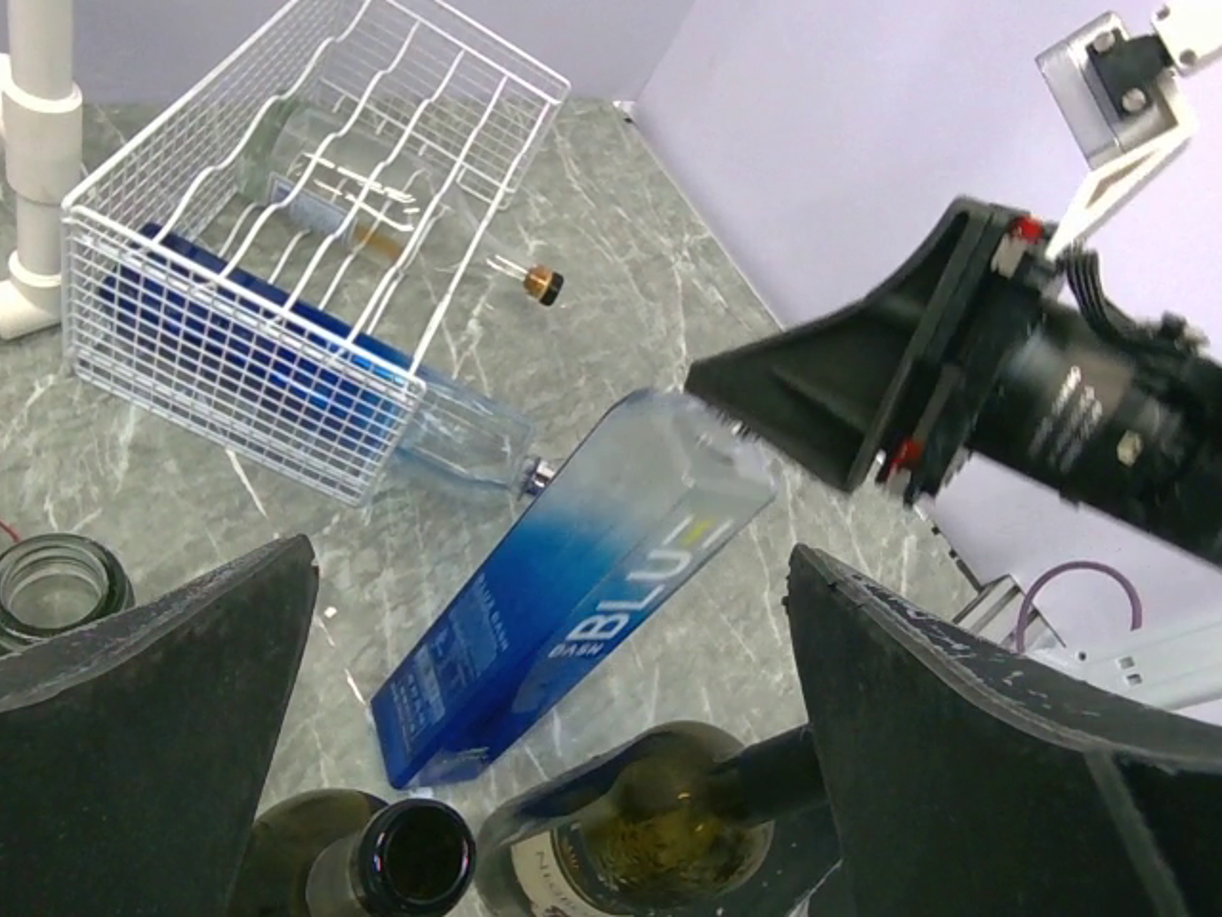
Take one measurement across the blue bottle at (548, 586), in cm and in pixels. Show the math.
Real size ≈ 7.4 cm
Opposite edges: (502, 540), (611, 650)
Size in the image = √((611 − 502)² + (650 − 540)²) = 155 px
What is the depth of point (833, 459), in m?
0.291
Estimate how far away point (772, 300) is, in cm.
97.1
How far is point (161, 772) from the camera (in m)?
0.095
